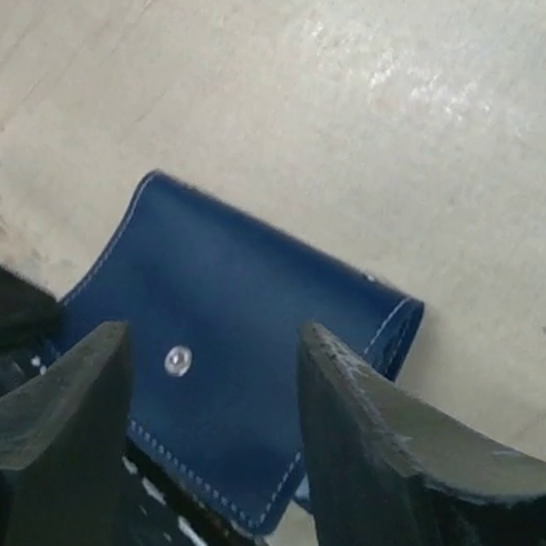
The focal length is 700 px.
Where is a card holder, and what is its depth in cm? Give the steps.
Position in the image: (215, 285)
Endpoints: (152, 457), (293, 239)
Apparent span = √((293 - 152)² + (457 - 239)²) = 260 px
True span ≈ 7.8 cm
Distance = focal length · true span / apparent span = 700 · 7.8 / 260 = 21.0 cm
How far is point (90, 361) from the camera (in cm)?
11.4
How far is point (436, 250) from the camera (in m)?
0.201
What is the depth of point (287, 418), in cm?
19.0
